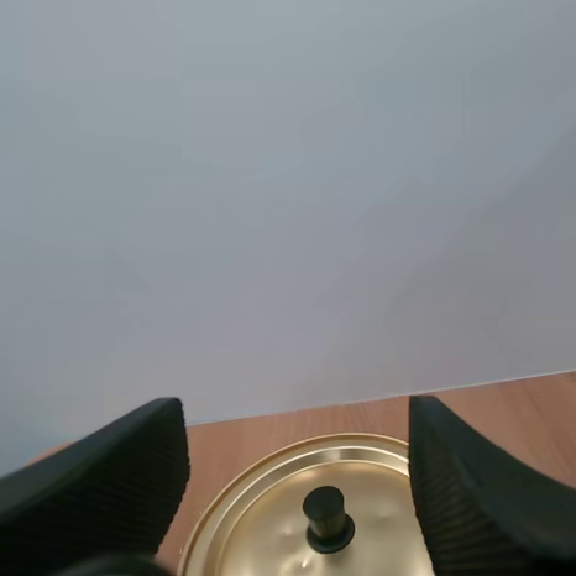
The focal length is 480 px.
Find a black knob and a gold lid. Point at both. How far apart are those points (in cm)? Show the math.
Black knob: at (330, 532), depth ≈ 25.2 cm
Gold lid: at (247, 546), depth ≈ 27.2 cm
Difference across the image ≈ 5.1 cm
Depth difference = 27.2 − 25.2 = 2.0 cm
Distance = √(difference across the image² + depth difference²) = √(5.1² + 2.0²) = 5.5 cm
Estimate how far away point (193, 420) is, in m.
0.493
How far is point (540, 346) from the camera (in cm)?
46.5
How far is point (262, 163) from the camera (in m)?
0.377
